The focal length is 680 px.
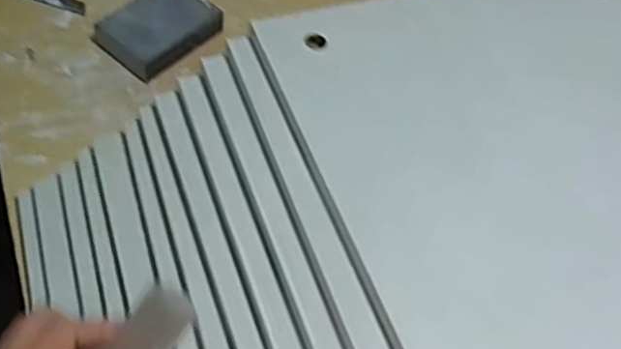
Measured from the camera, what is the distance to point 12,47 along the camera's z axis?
0.581 metres

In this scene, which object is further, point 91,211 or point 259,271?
point 91,211

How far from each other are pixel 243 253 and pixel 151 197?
85 mm

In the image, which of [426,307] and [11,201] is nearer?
[426,307]

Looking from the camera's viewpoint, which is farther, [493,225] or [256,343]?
[493,225]

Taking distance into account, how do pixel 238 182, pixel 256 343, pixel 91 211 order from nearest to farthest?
pixel 256 343 → pixel 238 182 → pixel 91 211

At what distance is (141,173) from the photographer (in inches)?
17.61

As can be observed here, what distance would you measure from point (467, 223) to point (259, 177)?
5.03 inches

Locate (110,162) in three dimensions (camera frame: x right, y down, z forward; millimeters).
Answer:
(-139, -8, 463)

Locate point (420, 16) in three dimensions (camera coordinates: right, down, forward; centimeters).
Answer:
(7.3, -10.6, 46.8)

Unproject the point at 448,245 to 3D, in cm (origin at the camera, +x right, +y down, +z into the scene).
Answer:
(8.1, 4.2, 41.5)

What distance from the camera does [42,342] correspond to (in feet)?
1.135

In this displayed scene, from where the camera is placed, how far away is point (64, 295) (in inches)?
17.56

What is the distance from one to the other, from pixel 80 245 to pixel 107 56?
215 millimetres

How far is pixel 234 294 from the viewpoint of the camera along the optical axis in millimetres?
388

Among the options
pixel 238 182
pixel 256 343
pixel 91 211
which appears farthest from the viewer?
pixel 91 211

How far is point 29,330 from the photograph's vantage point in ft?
1.149

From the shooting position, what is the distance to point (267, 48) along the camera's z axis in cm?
43.4

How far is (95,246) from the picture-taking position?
448mm

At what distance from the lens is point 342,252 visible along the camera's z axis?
37.2cm

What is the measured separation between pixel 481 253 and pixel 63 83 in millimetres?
373

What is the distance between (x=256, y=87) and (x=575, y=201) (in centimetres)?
20.4

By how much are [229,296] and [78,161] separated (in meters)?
0.167
